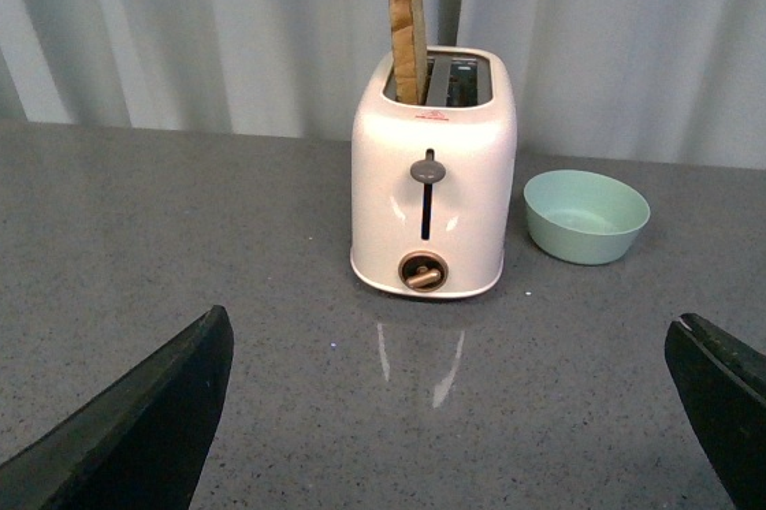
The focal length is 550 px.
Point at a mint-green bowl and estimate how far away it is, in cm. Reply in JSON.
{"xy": [587, 216], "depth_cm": 58.3}
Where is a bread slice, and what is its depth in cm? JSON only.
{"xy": [406, 58], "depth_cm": 42.7}
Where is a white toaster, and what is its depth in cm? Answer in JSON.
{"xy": [434, 193], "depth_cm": 39.3}
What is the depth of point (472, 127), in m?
0.38
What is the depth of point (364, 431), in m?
0.35
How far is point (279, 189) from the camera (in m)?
0.63
